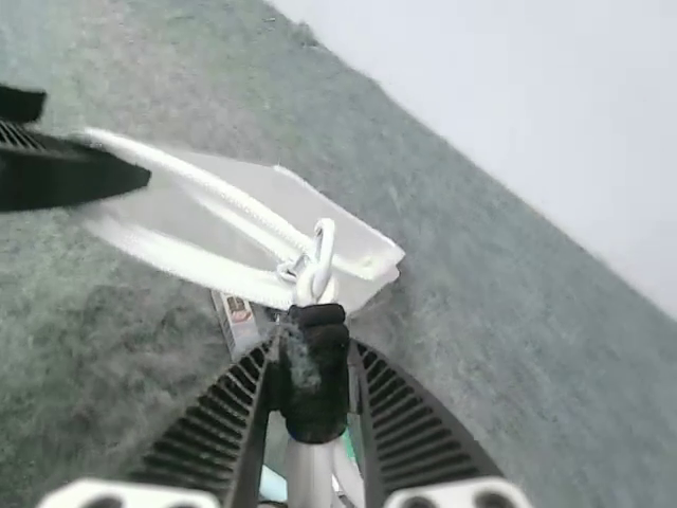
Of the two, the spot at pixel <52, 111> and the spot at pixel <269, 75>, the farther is the spot at pixel <269, 75>.
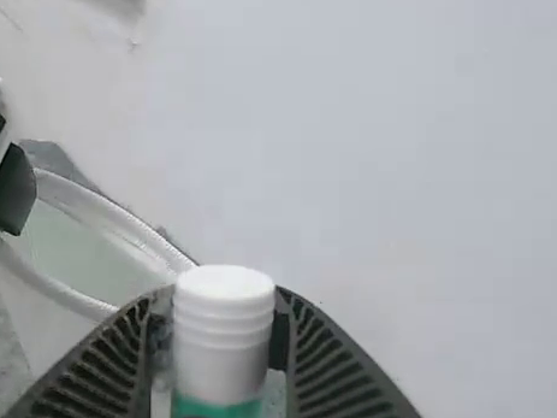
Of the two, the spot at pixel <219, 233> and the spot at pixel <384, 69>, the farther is the spot at pixel <219, 233>.
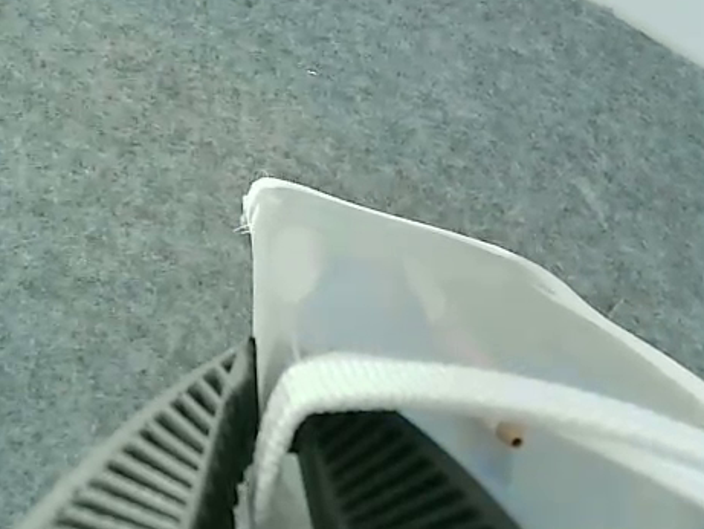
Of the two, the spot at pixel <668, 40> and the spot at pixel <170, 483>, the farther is the spot at pixel <668, 40>.
